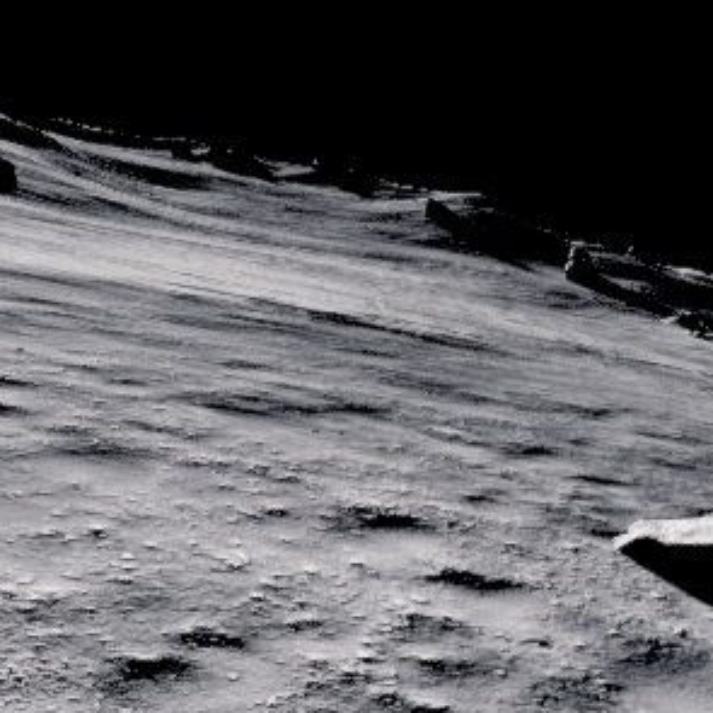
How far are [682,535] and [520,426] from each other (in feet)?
15.8

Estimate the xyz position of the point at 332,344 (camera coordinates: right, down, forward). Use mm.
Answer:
(-402, -130, 14683)

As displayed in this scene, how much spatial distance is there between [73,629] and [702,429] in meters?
12.6

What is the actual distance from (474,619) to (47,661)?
7.26 ft

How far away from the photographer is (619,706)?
340cm

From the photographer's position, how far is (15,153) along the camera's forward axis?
6877cm

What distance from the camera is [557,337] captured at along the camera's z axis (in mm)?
26697

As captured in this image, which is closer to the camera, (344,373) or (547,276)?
(344,373)

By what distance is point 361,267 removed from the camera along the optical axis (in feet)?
160

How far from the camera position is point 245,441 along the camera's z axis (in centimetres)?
705

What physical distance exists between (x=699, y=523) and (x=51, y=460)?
16.9 ft

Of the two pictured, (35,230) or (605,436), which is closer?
(605,436)

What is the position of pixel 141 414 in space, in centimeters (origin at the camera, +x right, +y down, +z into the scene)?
(-195, 58, 726)

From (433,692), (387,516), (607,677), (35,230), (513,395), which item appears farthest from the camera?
(35,230)

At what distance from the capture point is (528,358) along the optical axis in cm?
1862

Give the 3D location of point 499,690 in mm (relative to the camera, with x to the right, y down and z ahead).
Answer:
(669, 1551, 3352)

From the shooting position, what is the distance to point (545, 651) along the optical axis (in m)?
3.85

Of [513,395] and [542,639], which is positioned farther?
[513,395]

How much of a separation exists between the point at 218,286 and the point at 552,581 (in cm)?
1649

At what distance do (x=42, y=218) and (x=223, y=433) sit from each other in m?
25.8

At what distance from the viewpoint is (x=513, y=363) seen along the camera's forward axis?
1720 cm

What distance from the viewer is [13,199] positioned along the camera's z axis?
41184mm

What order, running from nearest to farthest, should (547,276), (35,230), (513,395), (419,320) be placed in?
(513,395) < (419,320) < (35,230) < (547,276)
